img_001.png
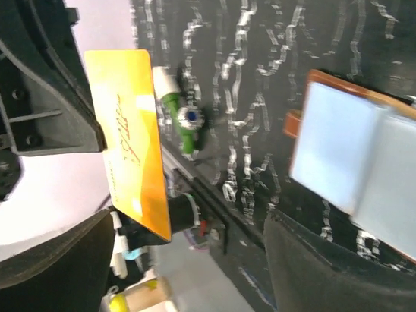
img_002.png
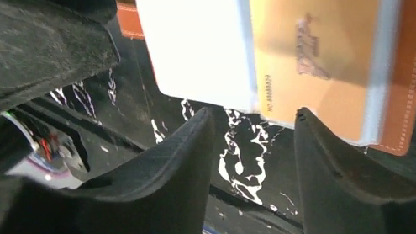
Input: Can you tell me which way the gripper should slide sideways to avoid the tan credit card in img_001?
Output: right
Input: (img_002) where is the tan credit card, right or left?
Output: right
